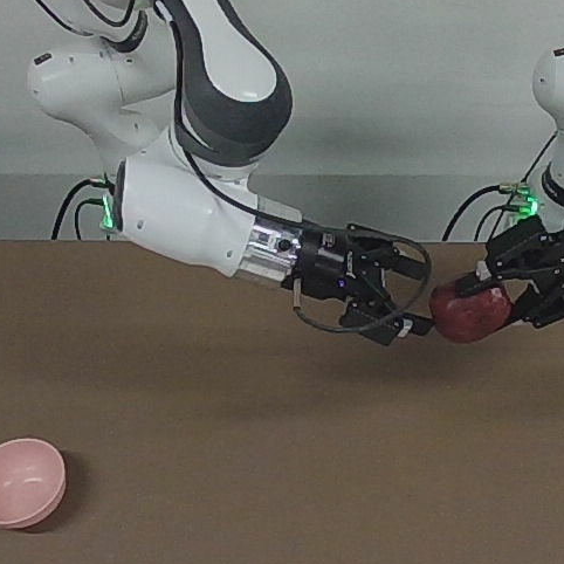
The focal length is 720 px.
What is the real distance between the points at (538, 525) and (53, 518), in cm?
63.0
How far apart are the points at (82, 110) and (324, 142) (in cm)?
82.0
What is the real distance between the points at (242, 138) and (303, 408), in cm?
47.7
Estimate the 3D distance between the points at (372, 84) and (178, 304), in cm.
87.4
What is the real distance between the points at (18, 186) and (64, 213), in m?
0.589
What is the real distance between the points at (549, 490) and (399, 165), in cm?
118.8
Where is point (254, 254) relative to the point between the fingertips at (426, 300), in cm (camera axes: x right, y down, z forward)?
-17.9, -3.4, -10.3
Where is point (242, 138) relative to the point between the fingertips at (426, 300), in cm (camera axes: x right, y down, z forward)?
-18.3, -12.9, -15.7
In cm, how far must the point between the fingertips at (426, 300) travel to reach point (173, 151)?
30.8
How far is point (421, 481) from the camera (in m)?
0.971
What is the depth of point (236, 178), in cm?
72.3
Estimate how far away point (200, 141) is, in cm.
66.2
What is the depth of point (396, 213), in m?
2.042
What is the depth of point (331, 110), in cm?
176.8
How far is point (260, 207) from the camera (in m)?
0.700
